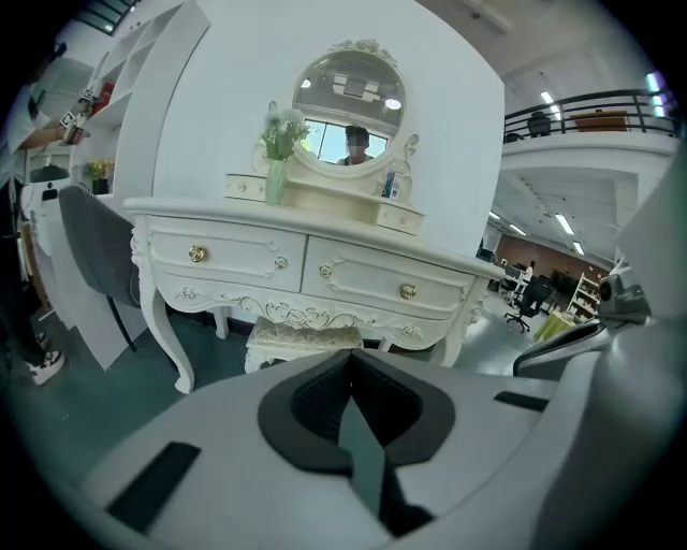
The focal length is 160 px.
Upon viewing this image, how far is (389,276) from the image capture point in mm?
296

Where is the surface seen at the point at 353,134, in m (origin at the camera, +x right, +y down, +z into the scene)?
(0.035, -0.548, 0.528)

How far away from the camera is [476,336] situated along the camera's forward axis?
139.2 centimetres

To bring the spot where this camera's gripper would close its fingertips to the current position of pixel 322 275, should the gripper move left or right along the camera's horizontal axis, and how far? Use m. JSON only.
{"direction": "left", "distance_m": 0.049}

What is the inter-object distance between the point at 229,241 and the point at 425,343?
476mm

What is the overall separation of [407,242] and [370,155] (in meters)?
0.511

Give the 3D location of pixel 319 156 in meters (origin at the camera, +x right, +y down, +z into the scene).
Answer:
(-0.098, -0.450, 0.543)

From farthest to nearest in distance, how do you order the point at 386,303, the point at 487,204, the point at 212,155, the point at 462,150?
the point at 487,204 → the point at 462,150 → the point at 212,155 → the point at 386,303

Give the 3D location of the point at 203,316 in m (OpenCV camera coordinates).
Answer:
(-0.820, 0.251, 0.751)

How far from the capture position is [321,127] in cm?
50.6

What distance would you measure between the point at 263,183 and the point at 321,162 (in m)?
0.230

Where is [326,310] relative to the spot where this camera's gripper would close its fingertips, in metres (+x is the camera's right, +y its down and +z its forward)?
(-0.044, 0.023, 0.212)

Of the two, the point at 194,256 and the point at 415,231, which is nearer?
the point at 194,256

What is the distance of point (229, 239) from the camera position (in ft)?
0.813

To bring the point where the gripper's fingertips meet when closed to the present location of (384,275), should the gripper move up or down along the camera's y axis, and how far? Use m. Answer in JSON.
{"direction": "up", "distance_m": 0.049}

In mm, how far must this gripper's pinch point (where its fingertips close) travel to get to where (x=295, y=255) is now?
213

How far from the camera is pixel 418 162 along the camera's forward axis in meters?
0.571

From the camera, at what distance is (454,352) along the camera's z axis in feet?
1.321

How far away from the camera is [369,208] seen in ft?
1.798

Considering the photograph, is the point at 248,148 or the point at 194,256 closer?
the point at 194,256

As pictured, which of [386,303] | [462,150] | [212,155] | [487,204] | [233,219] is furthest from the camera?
[487,204]

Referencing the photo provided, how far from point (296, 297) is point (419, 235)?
48.2cm

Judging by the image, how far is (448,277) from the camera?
29.1cm

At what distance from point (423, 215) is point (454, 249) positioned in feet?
1.243

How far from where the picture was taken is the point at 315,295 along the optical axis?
0.314 meters

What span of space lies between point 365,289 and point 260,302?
21.2 centimetres

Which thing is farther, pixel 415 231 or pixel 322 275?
pixel 415 231
